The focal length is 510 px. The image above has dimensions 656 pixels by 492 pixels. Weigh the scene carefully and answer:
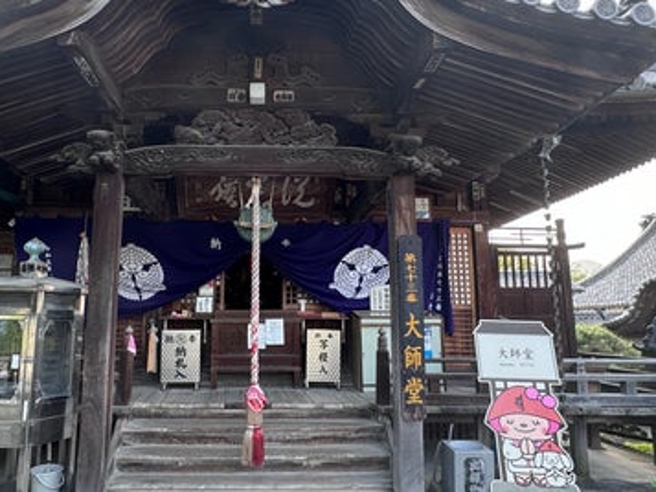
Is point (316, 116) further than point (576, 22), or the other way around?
point (316, 116)

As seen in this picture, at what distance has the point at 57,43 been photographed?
13.7 feet

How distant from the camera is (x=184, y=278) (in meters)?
7.83

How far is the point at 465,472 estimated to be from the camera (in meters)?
5.49

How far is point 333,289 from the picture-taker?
8.06m

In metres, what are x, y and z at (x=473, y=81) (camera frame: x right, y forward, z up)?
(1.43, 5.31, 1.65)

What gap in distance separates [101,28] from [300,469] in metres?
4.80

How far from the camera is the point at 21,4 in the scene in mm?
3976

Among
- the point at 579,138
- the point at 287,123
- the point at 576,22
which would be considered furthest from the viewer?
the point at 579,138

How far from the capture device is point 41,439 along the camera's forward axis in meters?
5.23

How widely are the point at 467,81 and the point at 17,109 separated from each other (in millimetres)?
4673

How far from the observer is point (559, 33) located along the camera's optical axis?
15.7 feet

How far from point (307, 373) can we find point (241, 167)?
435cm

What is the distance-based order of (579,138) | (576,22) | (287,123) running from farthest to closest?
(579,138), (287,123), (576,22)

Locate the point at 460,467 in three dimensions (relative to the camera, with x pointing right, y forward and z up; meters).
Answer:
(1.34, 5.49, -2.31)

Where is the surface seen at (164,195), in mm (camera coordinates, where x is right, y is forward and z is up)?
(-2667, 7985, 817)

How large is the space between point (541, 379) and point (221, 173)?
3848mm

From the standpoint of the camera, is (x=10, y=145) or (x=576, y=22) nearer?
(x=576, y=22)

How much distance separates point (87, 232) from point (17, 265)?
141 cm

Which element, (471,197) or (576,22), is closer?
(576,22)

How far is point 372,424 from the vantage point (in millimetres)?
6081

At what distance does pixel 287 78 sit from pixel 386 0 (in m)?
1.43

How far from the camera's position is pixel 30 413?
512cm
